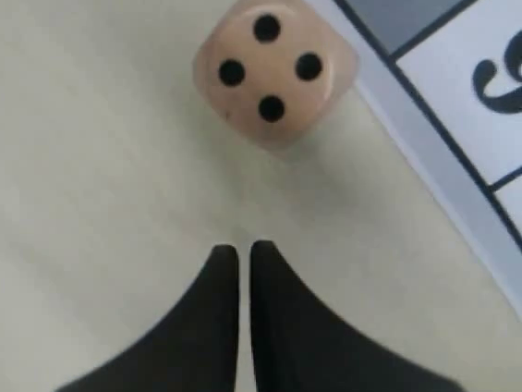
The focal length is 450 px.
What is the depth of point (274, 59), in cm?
9.6
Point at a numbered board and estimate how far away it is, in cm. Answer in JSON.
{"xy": [434, 32], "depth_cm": 11.6}
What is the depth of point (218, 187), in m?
0.139
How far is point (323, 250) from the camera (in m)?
0.141
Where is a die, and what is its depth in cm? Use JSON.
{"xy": [274, 67], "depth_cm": 9.7}
